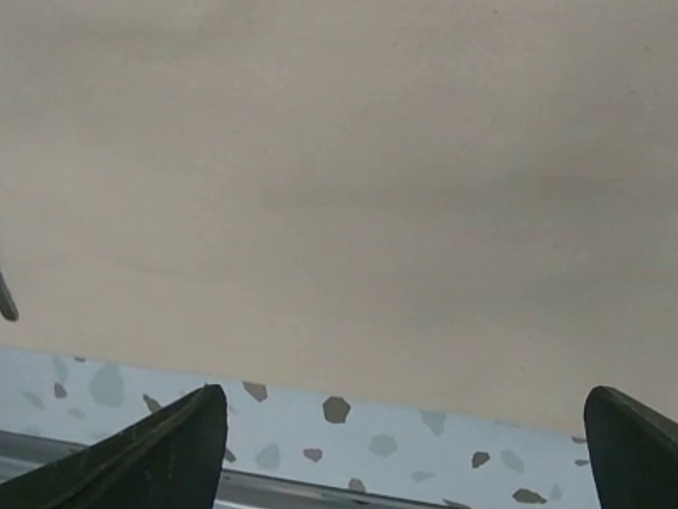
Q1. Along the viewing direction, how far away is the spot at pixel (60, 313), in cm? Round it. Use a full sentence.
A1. In this image, the depth of the spot at pixel (60, 313) is roughly 33cm.

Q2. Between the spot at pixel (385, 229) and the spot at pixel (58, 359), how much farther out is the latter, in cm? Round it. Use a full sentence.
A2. Taking the spot at pixel (385, 229) as the reference, the spot at pixel (58, 359) is farther away by 11cm.

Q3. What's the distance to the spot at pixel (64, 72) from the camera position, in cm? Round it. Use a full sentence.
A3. In this image, the depth of the spot at pixel (64, 72) is roughly 27cm.

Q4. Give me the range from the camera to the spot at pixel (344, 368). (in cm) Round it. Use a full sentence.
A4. Seen from the camera, the spot at pixel (344, 368) lies at a depth of 27cm.

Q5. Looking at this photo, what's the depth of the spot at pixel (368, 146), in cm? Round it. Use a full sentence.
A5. Looking through the camera, the spot at pixel (368, 146) is about 23cm away.

